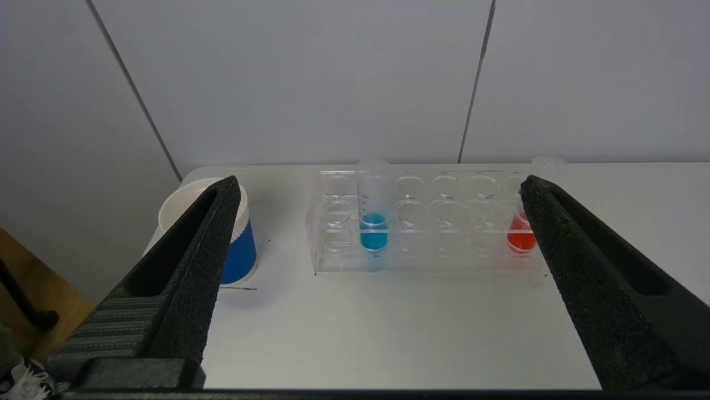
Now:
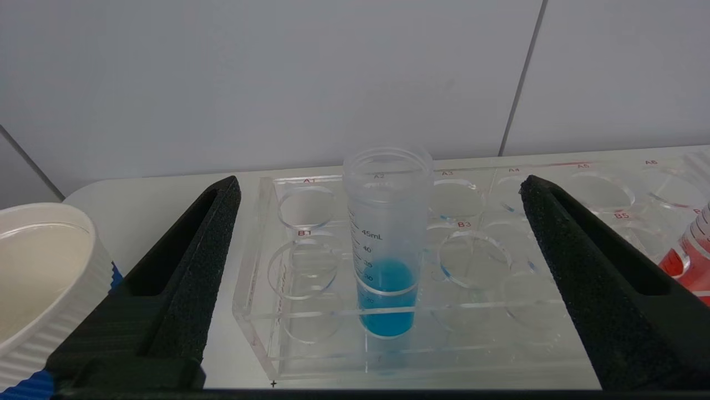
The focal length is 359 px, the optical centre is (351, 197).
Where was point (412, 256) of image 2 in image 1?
[384, 203]
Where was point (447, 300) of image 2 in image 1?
[408, 236]
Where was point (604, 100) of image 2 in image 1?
[522, 129]
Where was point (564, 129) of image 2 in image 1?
[499, 145]
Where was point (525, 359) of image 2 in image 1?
[445, 267]
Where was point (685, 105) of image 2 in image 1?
[574, 135]
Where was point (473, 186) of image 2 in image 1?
[437, 178]
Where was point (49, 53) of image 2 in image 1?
[199, 89]
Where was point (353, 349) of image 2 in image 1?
[357, 256]
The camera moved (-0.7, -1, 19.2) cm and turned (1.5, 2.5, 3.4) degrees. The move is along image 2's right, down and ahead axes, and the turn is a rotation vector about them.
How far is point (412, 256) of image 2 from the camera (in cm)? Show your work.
Same point in image 1: (384, 203)
Lens distortion: small
With the camera's turn undone = (384, 203) rotated by (-1.5, -2.5, -3.4) degrees = (369, 211)
Parallax in y = 211 - 256 = -45 px
Pixels from centre = 211 - 197 = 14 px
Depth = (focal length · move down - pixels from centre · move ahead) / parallax = (359 · (-1) - 14 · 19.2) / (-45) = (-359 - 268.8) / (-45) = -627.8 / (-45) = 14.0 cm
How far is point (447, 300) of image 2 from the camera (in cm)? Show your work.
Same point in image 1: (408, 236)
Lens distortion: small
With the camera's turn undone = (408, 236) rotated by (-1.5, -2.5, -3.4) degrees = (395, 242)
Parallax in y = 242 - 300 = -58 px
Pixels from centre = 242 - 197 = 45 px
Depth = (focal length · move down - pixels from centre · move ahead) / parallax = (359 · (-1) - 45 · 19.2) / (-58) = (-359 - 864) / (-58) = -1223 / (-58) = 21.1 cm
